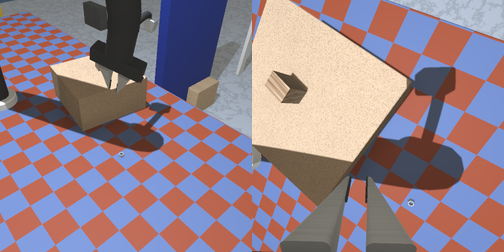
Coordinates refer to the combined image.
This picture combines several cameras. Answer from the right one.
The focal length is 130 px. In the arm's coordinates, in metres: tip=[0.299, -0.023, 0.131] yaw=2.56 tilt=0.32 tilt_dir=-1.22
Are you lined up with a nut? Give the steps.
Nut: pixel (411, 201)
Where the gripper would land: (378, 148)
Gap right in the picture: about 0.060 m
Gap up in the picture: about -0.082 m
Picture right, in the arm's axes = (cos(yaw), sin(yaw)) = (cos(2.56), sin(2.56)) = (-0.836, 0.549)
Picture up, in the arm's axes = (-sin(yaw), cos(yaw)) = (-0.549, -0.836)
Move = gap right * picture right + gap up * picture up = 0.060 * (-0.836, 0.549) + (-0.082) * (-0.549, -0.836) = (-0.005, 0.101) m
New position = tip + move = (0.299, -0.023) + (-0.005, 0.101) = (0.294, 0.078) m
Length of the move = sqrt((-0.005)^2 + 0.101^2) = 0.101 m
Lined up (within 0.02 m)? 0.101 >= 0.02, so no
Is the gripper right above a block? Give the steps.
Block: pixel (285, 88)
Where the gripper would land: (378, 148)
Gap right in the picture: about -0.070 m
Gap up in the picture: about 0.087 m
Picture right, in the arm's axes = (cos(yaw), sin(yaw)) = (cos(2.56), sin(2.56)) = (-0.836, 0.549)
Picture up, in the arm's axes = (-sin(yaw), cos(yaw)) = (-0.549, -0.836)
Move = gap right * picture right + gap up * picture up = -0.070 * (-0.836, 0.549) + 0.087 * (-0.549, -0.836) = (0.011, -0.111) m
New position = tip + move = (0.299, -0.023) + (0.011, -0.111) = (0.310, -0.134) m
Length of the move = sqrt(0.011^2 + (-0.111)^2) = 0.112 m
Lined up (within 0.02 m)? 0.112 >= 0.02, so no
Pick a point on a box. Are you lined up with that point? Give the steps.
Box: pixel (327, 106)
Where the gripper would land: (378, 148)
Gap right in the picture: about -0.039 m
Gap up in the picture: about 0.071 m
Picture right, in the arm's axes = (cos(yaw), sin(yaw)) = (cos(2.56), sin(2.56)) = (-0.836, 0.549)
Picture up, in the arm's axes = (-sin(yaw), cos(yaw)) = (-0.549, -0.836)
Move = gap right * picture right + gap up * picture up = -0.039 * (-0.836, 0.549) + 0.071 * (-0.549, -0.836) = (-0.006, -0.081) m
New position = tip + move = (0.299, -0.023) + (-0.006, -0.081) = (0.293, -0.104) m
Length of the move = sqrt((-0.006)^2 + (-0.081)^2) = 0.081 m
Lined up (within 0.02 m)? 0.081 >= 0.02, so no
